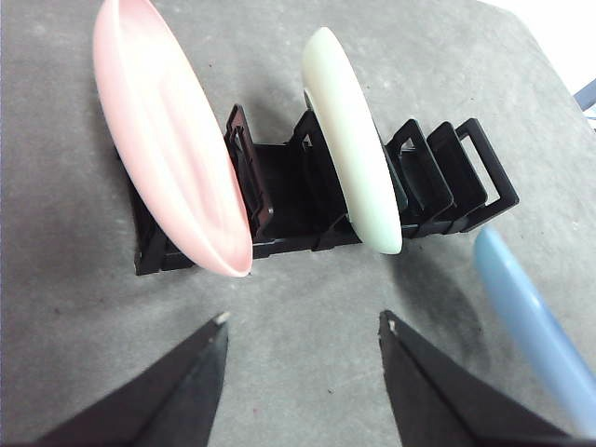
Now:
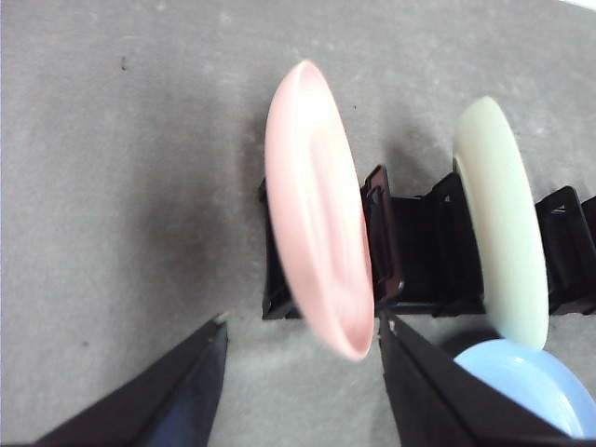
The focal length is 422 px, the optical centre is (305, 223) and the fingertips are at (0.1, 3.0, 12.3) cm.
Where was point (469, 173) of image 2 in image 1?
[318, 102]
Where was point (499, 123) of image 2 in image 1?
[336, 48]
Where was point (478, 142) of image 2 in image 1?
[320, 69]
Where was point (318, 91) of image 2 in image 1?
[157, 30]
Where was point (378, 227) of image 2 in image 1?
[246, 171]
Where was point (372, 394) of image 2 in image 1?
[264, 328]
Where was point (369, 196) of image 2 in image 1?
[232, 140]
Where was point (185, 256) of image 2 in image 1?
[35, 220]
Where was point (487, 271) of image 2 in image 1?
[346, 191]
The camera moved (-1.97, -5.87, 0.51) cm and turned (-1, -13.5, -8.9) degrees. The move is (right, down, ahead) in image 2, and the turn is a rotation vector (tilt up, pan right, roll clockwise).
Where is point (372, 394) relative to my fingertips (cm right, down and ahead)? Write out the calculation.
In image 1: (264, 328)
Lens distortion: small
Corrected for the turn = (264, 328) rotated by (1, 13.5, 8.9) degrees = (348, 320)
Disparity in y = 320 − 394 = -74 px
Pixels from centre = 320 − 223 = 97 px
Depth = (focal length × move down − pixels from centre × move ahead) ÷ disparity = (422 × (-5.87) − 97 × 0.51) ÷ (-74) = (-2477.14 − 49.47) ÷ (-74) = -2526.61 ÷ (-74) = 34.1 cm
Right of the camera ≈ 5.5 cm
Down from the camera ≈ 13.7 cm
From the fingertips = (right, down, depth) − fingertips = (5.5, 13.7, 34.1) − (0.1, 3.0, 12.3) = (5.4, 10.7, 21.8) cm
Between the fingers? no
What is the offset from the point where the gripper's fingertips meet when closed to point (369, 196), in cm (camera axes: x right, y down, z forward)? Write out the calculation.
In image 1: (232, 140)
Lens distortion: small
Corrected for the turn = (232, 140) rotated by (1, 13.5, 8.9) degrees = (346, 131)
Disparity in y = 131 − 196 = -65 px
Pixels from centre = 131 − 223 = -92 px
Depth = (focal length × move down − pixels from centre × move ahead) ÷ disparity = (422 × (-5.87) − (-92) × 0.51) ÷ (-65) = (-2477.14 − (-46.92)) ÷ (-65) = -2430.22 ÷ (-65) = 37.4 cm
Right of the camera = (x − centre x) × depth ÷ focal length = (369 − 305) × 37.4 ÷ 422 = 5.7 cm
Down from the camera = (y − centre y) × depth ÷ focal length = (196 − 223) × 37.4 ÷ 422 = -2.4 cm
From the fingertips = (right, down, depth) − fingertips = (5.7, -2.4, 37.4) − (0.1, 3.0, 12.3) = (5.6, -5.4, 25.1) cm
Between the fingers? no
